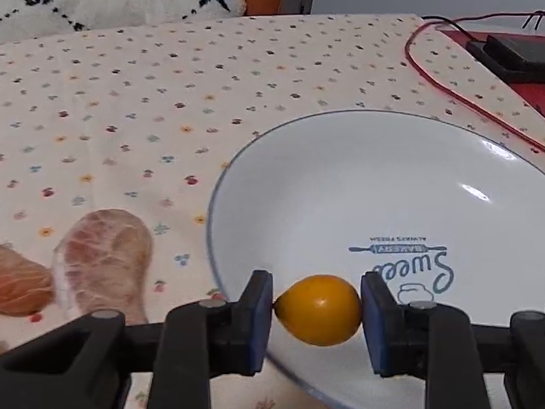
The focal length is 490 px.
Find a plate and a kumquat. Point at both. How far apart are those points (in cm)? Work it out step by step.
Plate: at (511, 175), depth ≈ 28.8 cm
Kumquat: at (320, 310), depth ≈ 14.1 cm
Difference in the image plane ≈ 12.4 cm
Depth difference = 28.8 - 14.1 = 14.7 cm
Straight-line distance = sqrt(difference in the image plane^2 + depth difference^2) = sqrt(12.4^2 + 14.7^2) = 19.2 cm
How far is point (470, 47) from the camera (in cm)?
52.1
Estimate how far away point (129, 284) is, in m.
0.211
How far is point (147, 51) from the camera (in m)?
0.416
